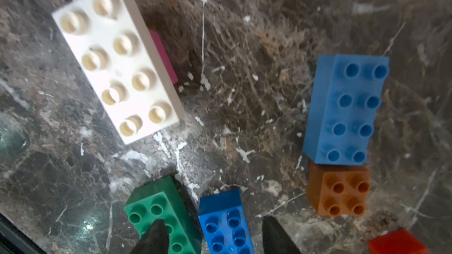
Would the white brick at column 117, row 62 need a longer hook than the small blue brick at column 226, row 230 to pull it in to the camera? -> No
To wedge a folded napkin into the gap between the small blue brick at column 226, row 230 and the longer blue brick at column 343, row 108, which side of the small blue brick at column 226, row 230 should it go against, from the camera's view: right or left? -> Right
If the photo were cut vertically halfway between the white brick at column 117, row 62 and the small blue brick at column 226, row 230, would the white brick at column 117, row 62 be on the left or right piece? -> Left
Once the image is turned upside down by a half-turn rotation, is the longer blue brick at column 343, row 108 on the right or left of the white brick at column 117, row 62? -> Left
